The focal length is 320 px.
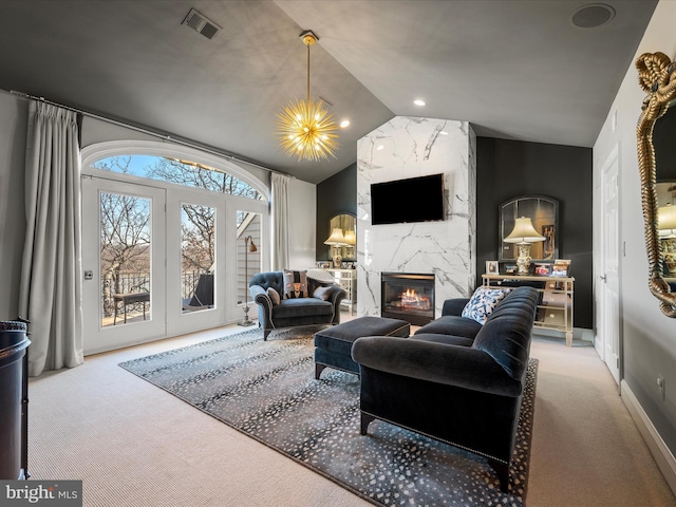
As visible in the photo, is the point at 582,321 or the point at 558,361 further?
the point at 582,321

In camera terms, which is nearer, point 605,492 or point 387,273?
point 605,492

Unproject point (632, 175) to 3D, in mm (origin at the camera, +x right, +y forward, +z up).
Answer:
(2143, 2322, 566)

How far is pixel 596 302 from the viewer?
408 cm

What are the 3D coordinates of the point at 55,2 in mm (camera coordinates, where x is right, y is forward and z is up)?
(-2100, 2369, 1865)

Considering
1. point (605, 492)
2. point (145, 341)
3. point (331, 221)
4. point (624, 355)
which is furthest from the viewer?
point (331, 221)

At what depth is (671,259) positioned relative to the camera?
1685mm

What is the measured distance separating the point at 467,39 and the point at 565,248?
3.32 metres

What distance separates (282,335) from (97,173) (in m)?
3.03

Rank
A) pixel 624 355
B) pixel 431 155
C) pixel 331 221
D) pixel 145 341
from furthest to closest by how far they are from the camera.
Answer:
pixel 331 221 > pixel 431 155 > pixel 145 341 > pixel 624 355

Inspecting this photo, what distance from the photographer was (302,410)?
2424mm

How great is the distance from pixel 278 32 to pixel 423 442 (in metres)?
3.74

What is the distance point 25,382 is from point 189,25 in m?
2.93

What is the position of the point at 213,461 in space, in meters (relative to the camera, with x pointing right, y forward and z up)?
(-0.73, 1.87, -1.22)

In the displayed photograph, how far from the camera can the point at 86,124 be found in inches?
142

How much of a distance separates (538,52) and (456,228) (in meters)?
2.60

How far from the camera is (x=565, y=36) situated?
221cm

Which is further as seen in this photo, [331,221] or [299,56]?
[331,221]

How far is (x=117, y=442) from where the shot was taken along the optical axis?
80.7 inches

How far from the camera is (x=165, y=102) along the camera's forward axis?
3719 mm

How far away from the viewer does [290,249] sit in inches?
251

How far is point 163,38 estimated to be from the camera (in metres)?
2.87

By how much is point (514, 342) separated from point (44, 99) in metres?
4.62
